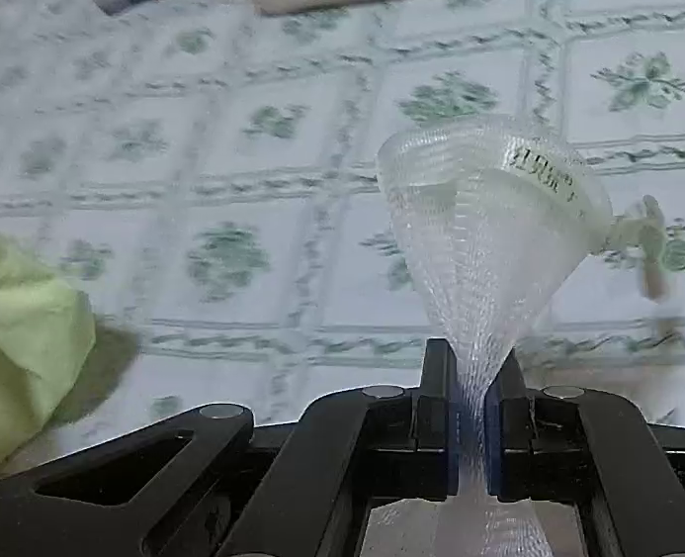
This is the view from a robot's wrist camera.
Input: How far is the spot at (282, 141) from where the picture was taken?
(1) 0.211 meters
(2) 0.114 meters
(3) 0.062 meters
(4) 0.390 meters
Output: 4
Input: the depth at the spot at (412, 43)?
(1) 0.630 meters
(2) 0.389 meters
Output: 2
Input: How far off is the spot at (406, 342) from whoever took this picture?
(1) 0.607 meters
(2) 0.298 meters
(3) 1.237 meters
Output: 2
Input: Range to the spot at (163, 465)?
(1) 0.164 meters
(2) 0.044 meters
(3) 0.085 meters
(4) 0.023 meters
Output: 3
